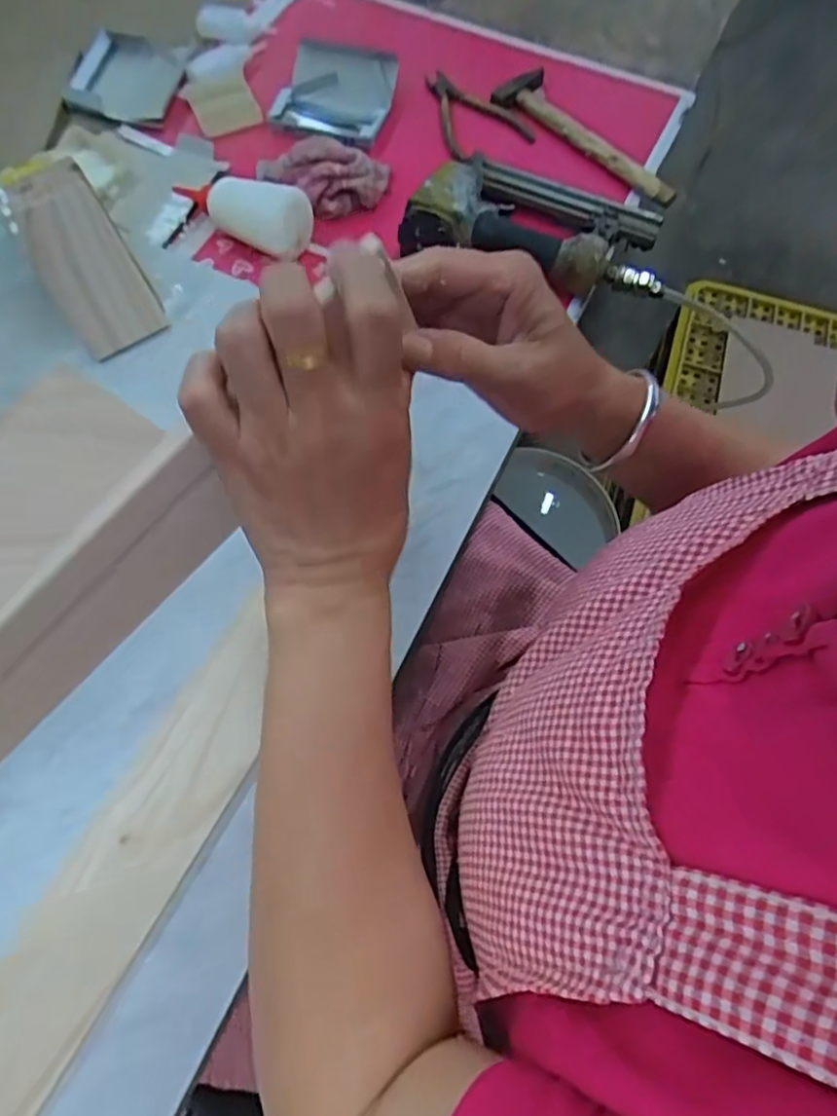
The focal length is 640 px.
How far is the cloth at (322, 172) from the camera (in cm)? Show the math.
Opposite edges: (256, 167), (390, 179)
Physical size across the view ~ 14.3 cm
Apparent size = sqrt((390 - 256)**2 + (179 - 167)**2) = 135 px
Depth = focal length * physical size / apparent size = 640 * 14.3 / 135 = 67.8 cm
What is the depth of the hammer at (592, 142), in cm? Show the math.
Opposite edges: (499, 85), (675, 195)
Physical size across the view ~ 23.2 cm
Apparent size = sqrt((675 - 499)**2 + (195 - 85)**2) = 208 px
Depth = focal length * physical size / apparent size = 640 * 23.2 / 208 = 71.4 cm
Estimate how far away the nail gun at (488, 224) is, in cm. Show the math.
Opposite edges: (399, 227), (665, 290)
Physical size across the view ~ 27.1 cm
Apparent size = sqrt((665 - 399)**2 + (290 - 227)**2) = 273 px
Depth = focal length * physical size / apparent size = 640 * 27.1 / 273 = 63.5 cm
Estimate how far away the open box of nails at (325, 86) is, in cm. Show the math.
Opposite edges: (279, 91), (387, 117)
Physical size across the view ~ 12.9 cm
Apparent size = sqrt((387 - 279)**2 + (117 - 91)**2) = 111 px
Depth = focal length * physical size / apparent size = 640 * 12.9 / 111 = 74.4 cm
